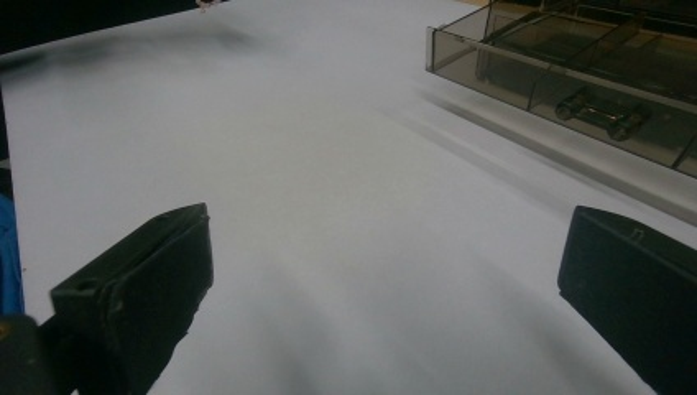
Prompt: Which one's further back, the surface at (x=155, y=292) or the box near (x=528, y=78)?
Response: The box near (x=528, y=78)

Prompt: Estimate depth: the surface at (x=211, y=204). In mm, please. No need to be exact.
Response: 212 mm

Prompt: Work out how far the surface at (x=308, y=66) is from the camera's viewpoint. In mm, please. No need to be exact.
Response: 345 mm

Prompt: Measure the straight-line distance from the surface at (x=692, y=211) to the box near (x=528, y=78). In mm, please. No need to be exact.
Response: 107 mm

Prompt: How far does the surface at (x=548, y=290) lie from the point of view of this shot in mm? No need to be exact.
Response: 155 mm

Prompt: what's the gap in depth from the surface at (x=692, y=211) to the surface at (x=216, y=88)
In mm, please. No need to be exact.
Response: 143 mm

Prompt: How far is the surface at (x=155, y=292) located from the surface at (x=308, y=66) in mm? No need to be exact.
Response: 313 mm

